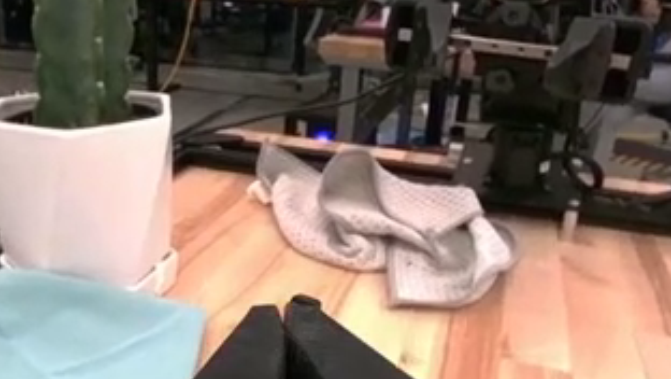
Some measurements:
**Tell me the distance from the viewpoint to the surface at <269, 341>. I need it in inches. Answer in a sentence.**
The depth of the surface at <269, 341> is 3.5 inches.

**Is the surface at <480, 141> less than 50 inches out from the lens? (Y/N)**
Y

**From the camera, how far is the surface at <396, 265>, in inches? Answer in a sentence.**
Measured from the camera, the surface at <396, 265> is 22.5 inches away.

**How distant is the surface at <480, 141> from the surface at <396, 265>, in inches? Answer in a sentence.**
The surface at <396, 265> and the surface at <480, 141> sit about 9.8 inches from each other.

